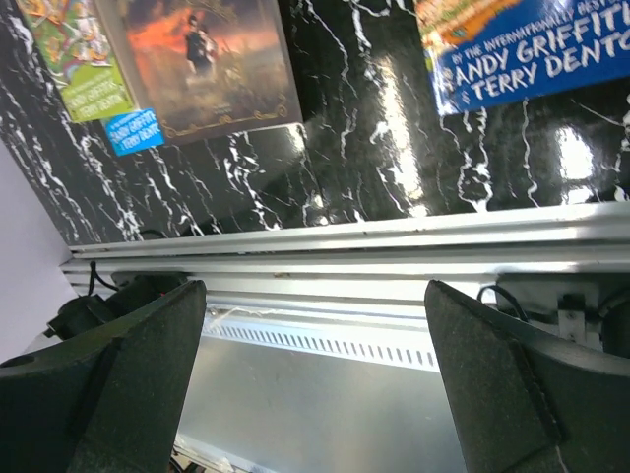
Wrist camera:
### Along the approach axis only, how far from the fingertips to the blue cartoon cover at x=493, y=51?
~14.0 cm.

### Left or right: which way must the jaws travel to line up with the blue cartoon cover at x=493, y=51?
Right.

